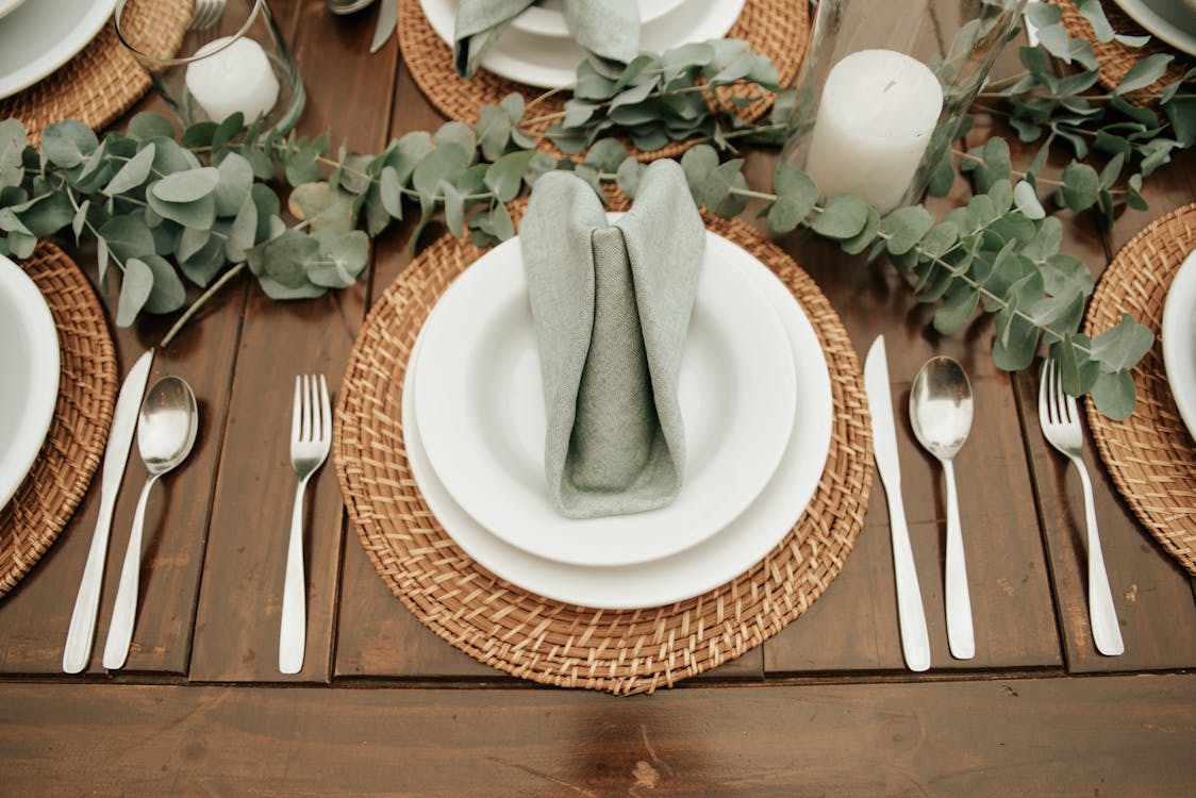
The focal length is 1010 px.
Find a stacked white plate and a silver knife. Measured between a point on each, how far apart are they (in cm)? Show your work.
Stacked white plate: pixel (723, 427), depth ≈ 63.0 cm
Silver knife: pixel (895, 508), depth ≈ 66.4 cm
Gap in the image plane ≈ 12.8 cm
Depth gap = 66.4 - 63.0 = 3.4 cm
Straight-line distance = √(gap in the image plane² + depth gap²) = √(12.8² + 3.4²) = 13.2 cm
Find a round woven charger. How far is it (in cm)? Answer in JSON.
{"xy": [552, 622], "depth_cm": 63.7}
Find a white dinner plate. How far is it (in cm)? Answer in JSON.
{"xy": [691, 560], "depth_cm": 61.4}
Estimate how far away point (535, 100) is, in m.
0.790
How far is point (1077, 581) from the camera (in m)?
0.650
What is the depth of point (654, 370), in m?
0.582
